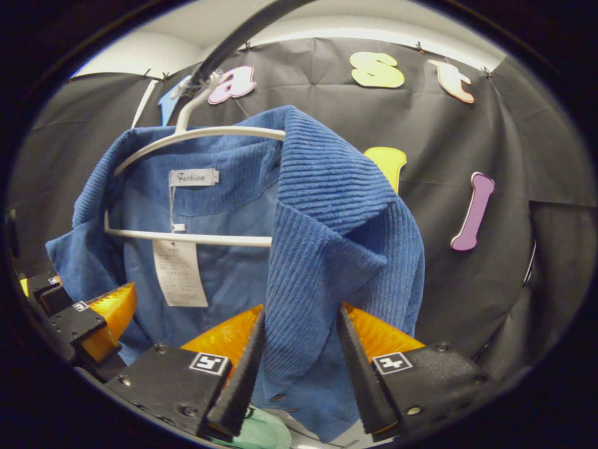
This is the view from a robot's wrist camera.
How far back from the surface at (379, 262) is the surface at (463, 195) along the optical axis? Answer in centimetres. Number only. 36.9
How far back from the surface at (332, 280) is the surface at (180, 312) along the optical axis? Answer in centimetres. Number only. 7.7
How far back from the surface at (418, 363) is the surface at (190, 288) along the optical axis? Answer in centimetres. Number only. 13.1
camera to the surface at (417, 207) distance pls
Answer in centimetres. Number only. 51.7
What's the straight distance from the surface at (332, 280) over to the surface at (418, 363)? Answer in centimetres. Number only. 7.4
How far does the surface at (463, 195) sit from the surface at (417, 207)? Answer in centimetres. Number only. 18.4
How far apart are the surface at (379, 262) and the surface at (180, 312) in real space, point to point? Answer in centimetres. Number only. 22.9
